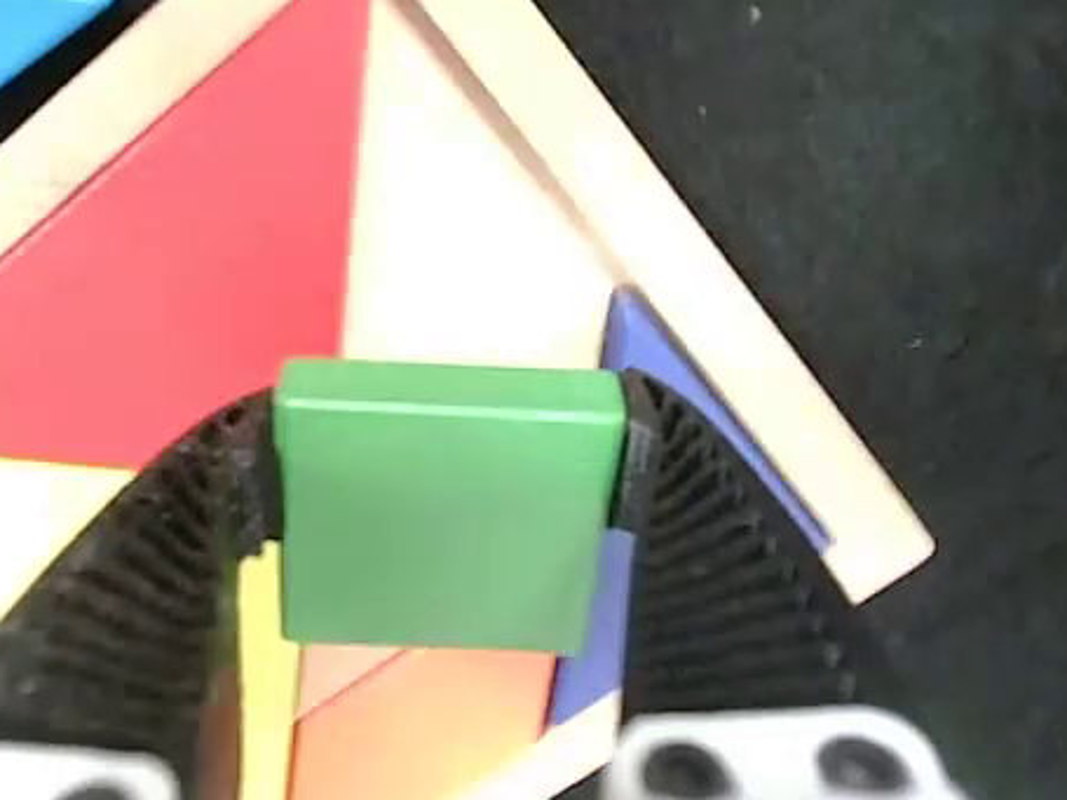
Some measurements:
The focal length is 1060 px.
(1) the green square at pixel (446, 500) how wide
Measure in centimeters. Digits only.
Solution: 3.8
(2) Quick one: depth of the big red triangle at pixel (158, 280)? Measure in centimeters. Digits only.
Solution: 13.7
(3) What's the as-the-crow-flies distance from the green square at pixel (446, 500) to the big red triangle at pixel (158, 280)? Measure in centimeters. Digits only.
Solution: 4.7
